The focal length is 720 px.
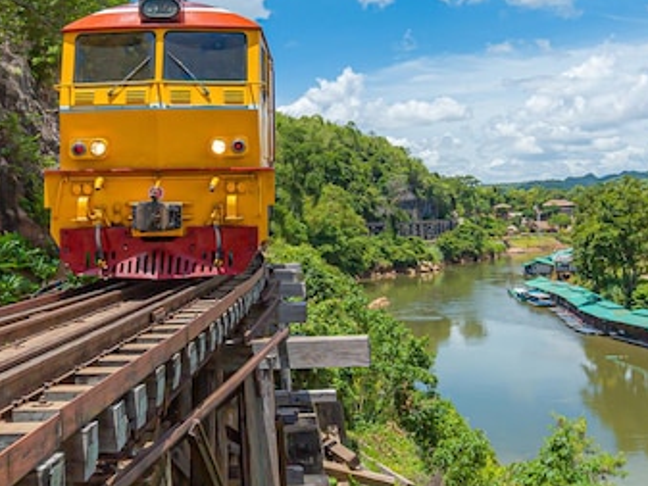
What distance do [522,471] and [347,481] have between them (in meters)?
2.98

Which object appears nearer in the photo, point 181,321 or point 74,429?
point 74,429

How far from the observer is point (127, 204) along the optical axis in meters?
8.29

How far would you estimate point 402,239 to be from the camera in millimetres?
73252

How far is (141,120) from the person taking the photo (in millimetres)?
8165

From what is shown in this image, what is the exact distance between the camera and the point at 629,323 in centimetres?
3359

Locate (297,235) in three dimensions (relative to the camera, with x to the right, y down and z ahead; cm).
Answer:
(-184, -58, 5275)

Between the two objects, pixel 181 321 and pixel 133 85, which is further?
pixel 133 85

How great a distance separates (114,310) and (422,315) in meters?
37.8

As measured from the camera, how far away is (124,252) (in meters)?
8.19

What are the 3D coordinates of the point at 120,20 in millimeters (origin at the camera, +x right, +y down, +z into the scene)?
(-2241, -2487, 8276)

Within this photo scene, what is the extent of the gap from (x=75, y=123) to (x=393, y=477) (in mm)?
8616

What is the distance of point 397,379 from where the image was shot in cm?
1847

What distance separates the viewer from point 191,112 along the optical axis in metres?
8.12

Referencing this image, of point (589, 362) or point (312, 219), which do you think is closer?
point (589, 362)

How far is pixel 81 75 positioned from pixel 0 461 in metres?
6.58

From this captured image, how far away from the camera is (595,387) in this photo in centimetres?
2736

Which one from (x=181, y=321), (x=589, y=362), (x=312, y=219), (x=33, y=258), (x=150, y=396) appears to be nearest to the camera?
(x=150, y=396)

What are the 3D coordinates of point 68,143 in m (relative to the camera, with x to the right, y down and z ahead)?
(-2.78, -1.11, 8.33)

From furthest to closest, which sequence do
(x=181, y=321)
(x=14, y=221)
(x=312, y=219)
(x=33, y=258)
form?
(x=312, y=219) → (x=14, y=221) → (x=33, y=258) → (x=181, y=321)

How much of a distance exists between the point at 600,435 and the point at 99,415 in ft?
71.5

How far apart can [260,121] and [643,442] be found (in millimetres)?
18508

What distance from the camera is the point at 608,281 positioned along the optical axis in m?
43.9
